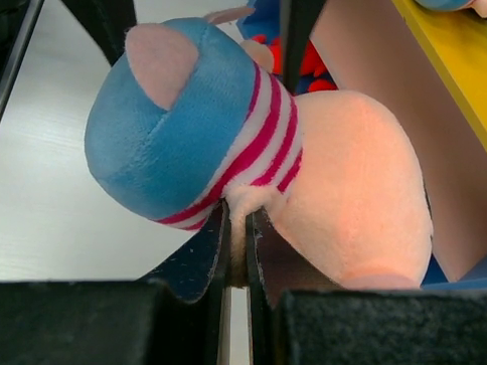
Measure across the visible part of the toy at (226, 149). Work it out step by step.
Physical size ≈ 14.2 cm
Opposite edges: (105, 83), (429, 260)
Apparent size = √((429 - 105)² + (260 - 83)²) = 369 px
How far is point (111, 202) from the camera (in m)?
0.49
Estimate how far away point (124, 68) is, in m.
0.13
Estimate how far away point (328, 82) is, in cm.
61.7
